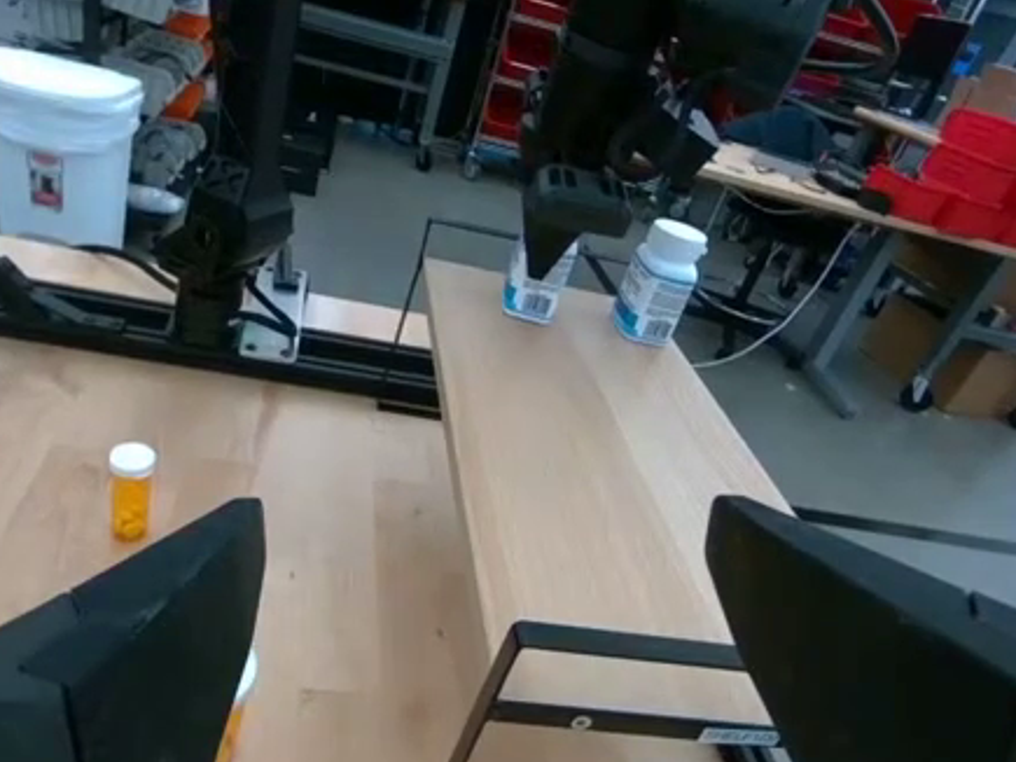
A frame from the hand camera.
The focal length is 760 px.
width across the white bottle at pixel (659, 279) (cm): 4.8
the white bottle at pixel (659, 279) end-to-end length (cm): 8.8
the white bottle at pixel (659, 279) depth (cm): 53.3
